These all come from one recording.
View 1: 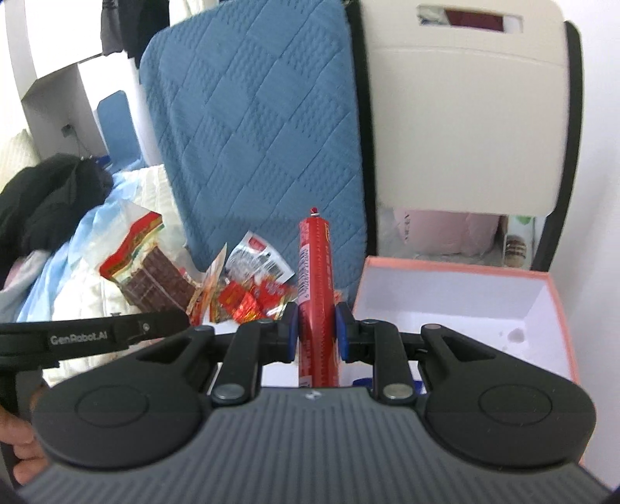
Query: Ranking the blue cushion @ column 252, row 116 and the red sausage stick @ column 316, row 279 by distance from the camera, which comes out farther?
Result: the blue cushion
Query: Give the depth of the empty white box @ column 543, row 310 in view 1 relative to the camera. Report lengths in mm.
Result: 329mm
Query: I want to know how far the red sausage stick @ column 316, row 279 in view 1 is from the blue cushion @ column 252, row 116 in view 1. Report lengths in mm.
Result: 303mm
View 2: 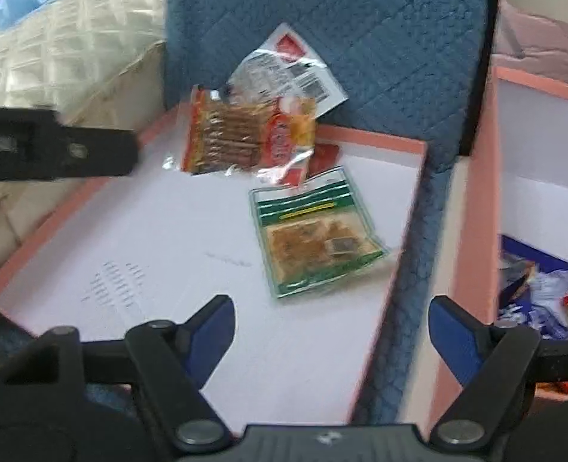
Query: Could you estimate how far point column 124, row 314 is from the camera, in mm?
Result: 342mm
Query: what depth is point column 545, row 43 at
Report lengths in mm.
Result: 773mm
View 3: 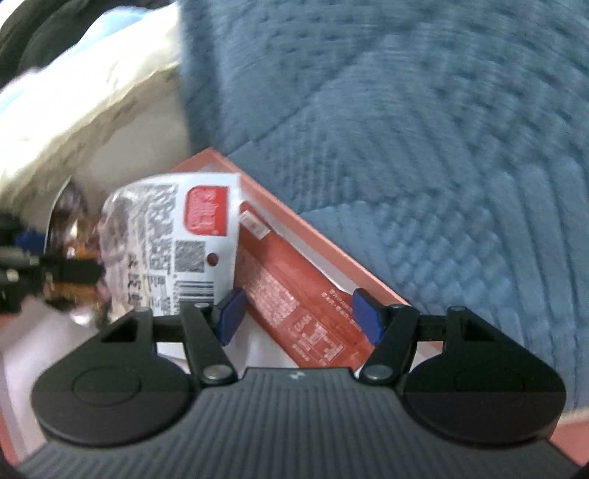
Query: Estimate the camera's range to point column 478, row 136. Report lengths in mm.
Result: 75mm
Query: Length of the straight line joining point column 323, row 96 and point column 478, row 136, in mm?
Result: 71mm
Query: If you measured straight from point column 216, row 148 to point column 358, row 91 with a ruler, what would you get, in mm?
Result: 126mm
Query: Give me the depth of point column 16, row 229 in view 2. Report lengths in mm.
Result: 355mm
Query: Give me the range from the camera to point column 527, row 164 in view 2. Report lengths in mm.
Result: 393mm
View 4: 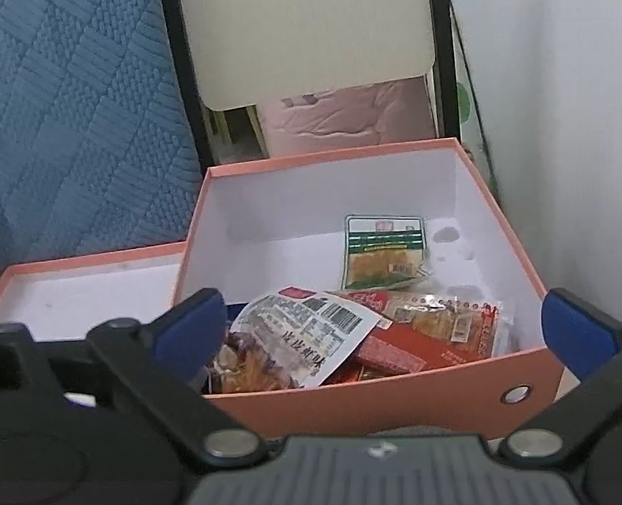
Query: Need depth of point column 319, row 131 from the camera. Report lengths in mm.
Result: 1170mm
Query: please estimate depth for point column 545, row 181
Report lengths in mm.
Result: 781mm
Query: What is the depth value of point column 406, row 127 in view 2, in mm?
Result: 436mm
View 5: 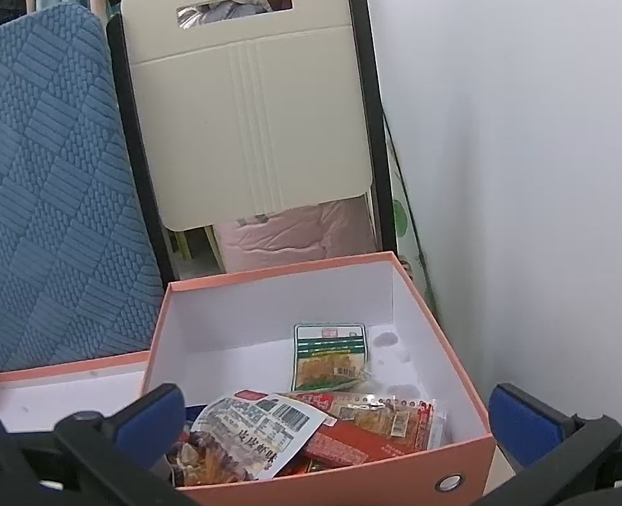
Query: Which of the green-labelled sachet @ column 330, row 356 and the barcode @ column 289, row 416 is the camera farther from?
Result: the green-labelled sachet
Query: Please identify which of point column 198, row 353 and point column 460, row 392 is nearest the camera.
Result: point column 460, row 392
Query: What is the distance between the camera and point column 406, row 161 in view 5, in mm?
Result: 1078mm
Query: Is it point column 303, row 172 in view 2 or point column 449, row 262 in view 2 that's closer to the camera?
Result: point column 449, row 262 in view 2
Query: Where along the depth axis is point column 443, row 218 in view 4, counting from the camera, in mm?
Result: 627mm
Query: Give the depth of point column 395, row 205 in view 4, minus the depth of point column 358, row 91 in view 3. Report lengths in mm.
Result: 511mm
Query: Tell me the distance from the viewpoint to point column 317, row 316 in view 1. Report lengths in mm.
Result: 132mm
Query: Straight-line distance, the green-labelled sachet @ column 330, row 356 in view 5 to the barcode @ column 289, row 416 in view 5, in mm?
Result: 153mm
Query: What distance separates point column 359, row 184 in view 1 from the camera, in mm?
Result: 379mm
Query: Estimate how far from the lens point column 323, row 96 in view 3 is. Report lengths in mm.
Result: 114mm
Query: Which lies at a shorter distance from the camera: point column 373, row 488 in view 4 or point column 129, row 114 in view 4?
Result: point column 373, row 488 in view 4
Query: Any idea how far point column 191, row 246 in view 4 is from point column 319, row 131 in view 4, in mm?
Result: 745mm
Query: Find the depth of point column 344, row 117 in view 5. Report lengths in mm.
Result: 581mm
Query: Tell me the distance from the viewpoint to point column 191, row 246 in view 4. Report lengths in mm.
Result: 492mm
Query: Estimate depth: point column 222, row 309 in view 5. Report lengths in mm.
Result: 588mm
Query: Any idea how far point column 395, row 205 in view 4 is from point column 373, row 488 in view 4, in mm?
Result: 573mm
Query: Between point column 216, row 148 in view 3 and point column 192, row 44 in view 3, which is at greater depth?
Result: point column 216, row 148 in view 3
